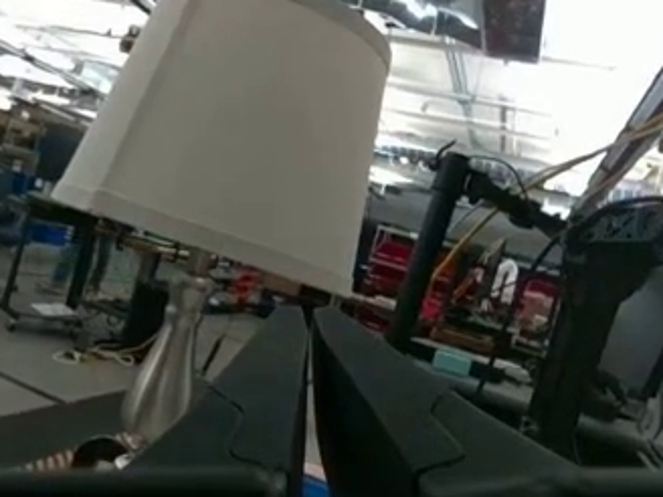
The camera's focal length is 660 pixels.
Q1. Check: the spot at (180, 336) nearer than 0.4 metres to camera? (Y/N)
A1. N

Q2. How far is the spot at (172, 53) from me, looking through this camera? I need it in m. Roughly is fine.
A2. 0.45 metres

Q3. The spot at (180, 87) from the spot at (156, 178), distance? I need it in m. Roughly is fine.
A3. 0.07 metres

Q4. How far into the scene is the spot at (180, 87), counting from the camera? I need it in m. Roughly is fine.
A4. 0.45 metres

